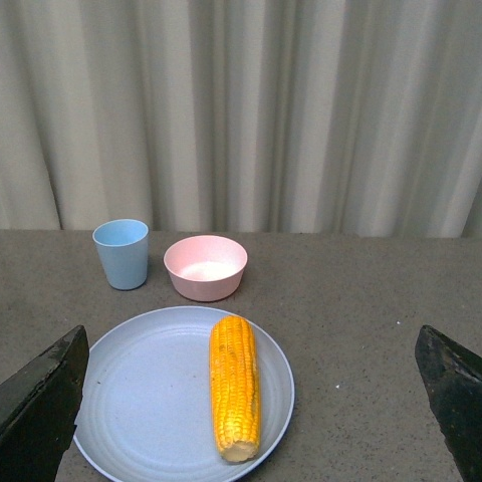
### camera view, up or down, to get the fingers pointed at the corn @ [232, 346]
Down, as the camera sees it.

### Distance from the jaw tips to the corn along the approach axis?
Roughly 22.8 cm ahead of the tips.

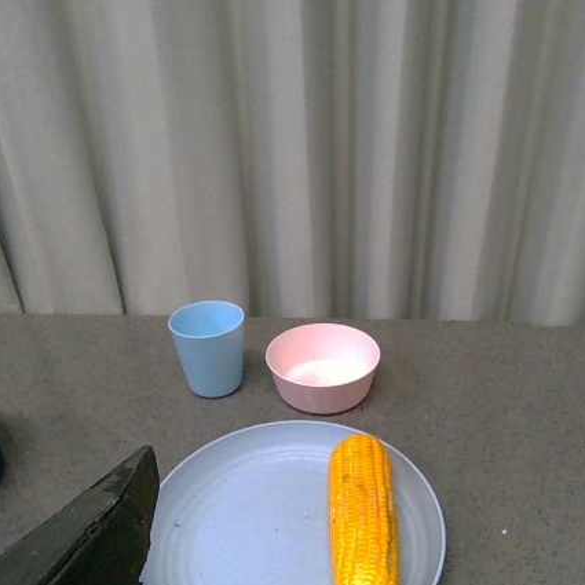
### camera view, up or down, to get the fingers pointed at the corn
Down, as the camera sees it.

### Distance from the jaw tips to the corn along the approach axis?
Roughly 17.6 cm ahead of the tips.

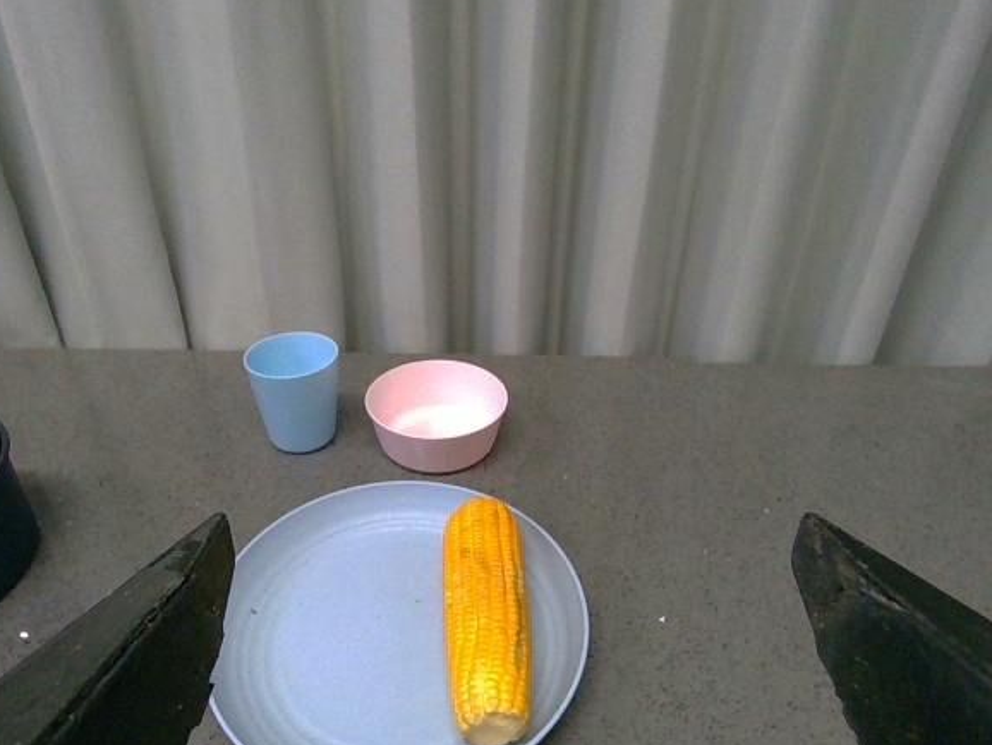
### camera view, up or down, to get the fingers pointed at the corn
Down, as the camera sees it.

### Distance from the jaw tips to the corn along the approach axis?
Roughly 18.4 cm ahead of the tips.

